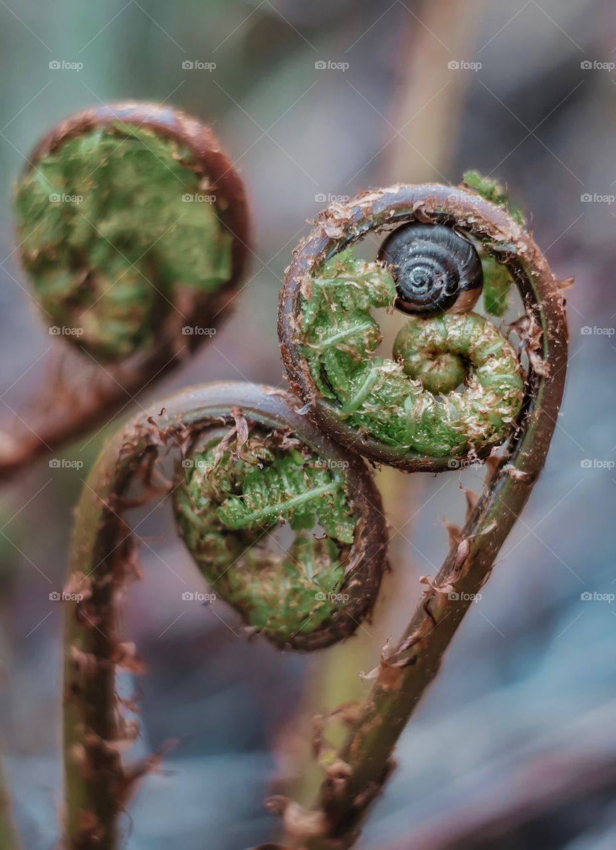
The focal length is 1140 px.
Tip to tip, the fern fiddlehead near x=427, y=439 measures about 0.04 m.
